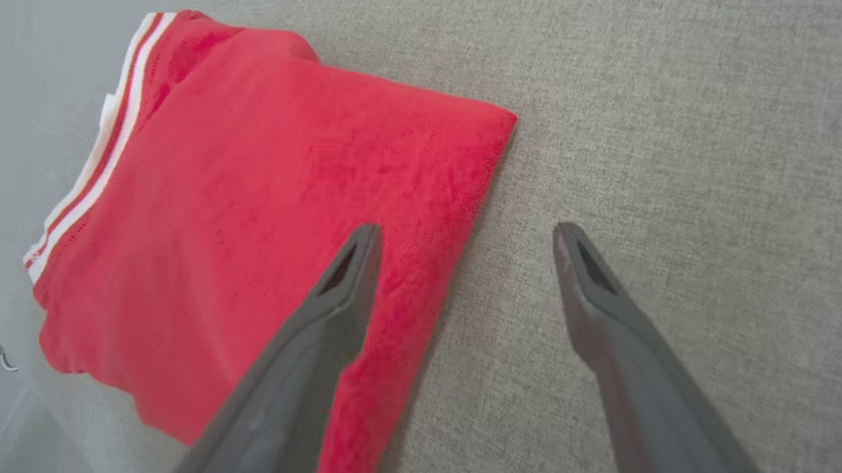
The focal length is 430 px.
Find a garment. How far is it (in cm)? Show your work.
Location: (271, 201)
Edge pixels: (172, 437), (321, 64)
Span in pixels = sqrt((321 - 172)^2 + (437 - 64)^2) = 402 px
Physical span: about 14.1 cm
Distance from the camera = focal length * physical span / span in pixels = 430 * 14.1 / 402 = 15.1 cm
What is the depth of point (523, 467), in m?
0.121
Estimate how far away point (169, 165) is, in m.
0.170
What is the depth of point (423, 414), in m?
0.138
